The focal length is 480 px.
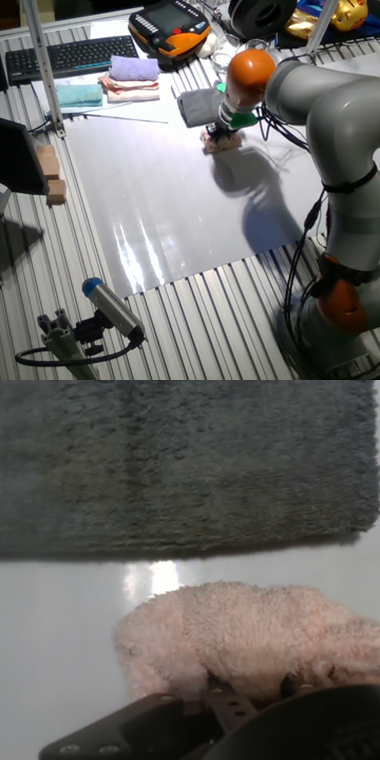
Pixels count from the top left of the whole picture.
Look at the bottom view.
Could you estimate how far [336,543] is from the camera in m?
0.24

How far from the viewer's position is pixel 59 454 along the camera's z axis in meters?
0.19

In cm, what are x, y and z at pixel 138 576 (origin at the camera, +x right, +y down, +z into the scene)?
(-2.5, 0.3, 23.2)

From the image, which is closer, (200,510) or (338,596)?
(200,510)

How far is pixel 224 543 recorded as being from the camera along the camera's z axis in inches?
8.35

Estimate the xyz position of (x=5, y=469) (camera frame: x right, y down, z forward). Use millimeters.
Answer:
(-76, -41, 192)

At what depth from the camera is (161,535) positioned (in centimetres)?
20.4

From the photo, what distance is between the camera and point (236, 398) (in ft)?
0.65

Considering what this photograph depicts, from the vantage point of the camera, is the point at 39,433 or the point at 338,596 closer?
the point at 39,433

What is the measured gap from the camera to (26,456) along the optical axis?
192 millimetres

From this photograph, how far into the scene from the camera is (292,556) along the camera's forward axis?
0.24m

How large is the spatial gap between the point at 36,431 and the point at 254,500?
0.09 m

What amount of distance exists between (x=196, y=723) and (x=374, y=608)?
13.7 cm

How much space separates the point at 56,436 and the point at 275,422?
0.294 ft

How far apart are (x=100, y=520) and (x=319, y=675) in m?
0.11

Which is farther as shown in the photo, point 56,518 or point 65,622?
point 65,622

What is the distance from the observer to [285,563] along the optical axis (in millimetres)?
236
